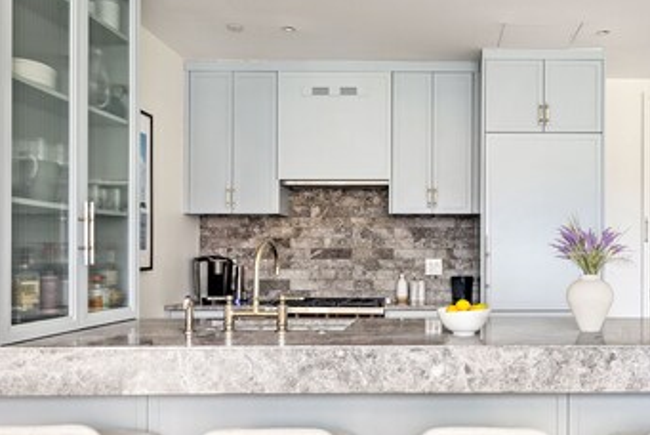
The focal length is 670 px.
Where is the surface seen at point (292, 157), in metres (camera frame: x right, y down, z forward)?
(-0.20, -0.40, 4.69)

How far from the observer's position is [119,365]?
2.18 m

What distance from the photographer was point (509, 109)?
13.7ft

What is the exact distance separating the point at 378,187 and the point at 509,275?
1247 millimetres

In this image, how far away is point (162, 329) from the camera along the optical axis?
279 centimetres

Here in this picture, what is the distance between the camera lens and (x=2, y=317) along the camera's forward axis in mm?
2327

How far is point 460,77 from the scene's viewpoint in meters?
4.55

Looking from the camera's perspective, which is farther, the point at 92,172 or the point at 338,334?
the point at 92,172

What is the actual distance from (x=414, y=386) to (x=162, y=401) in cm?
91

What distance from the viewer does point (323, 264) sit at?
194 inches

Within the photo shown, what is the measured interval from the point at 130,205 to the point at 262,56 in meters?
1.81

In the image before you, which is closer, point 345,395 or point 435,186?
point 345,395

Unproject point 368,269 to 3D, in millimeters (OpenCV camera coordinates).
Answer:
(329, 385, 4883)

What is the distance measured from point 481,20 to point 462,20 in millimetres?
107

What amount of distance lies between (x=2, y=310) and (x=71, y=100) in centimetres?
87

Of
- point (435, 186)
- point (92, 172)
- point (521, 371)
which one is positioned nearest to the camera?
point (521, 371)

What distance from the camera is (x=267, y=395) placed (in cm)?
234

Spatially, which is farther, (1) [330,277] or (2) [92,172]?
(1) [330,277]

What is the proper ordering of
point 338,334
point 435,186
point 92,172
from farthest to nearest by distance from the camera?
point 435,186 > point 92,172 > point 338,334

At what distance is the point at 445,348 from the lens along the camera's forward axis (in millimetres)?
2052

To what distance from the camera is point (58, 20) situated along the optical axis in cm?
277

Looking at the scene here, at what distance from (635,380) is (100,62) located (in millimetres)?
2477

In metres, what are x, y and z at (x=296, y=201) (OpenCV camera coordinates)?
(-0.19, -0.11, 5.01)
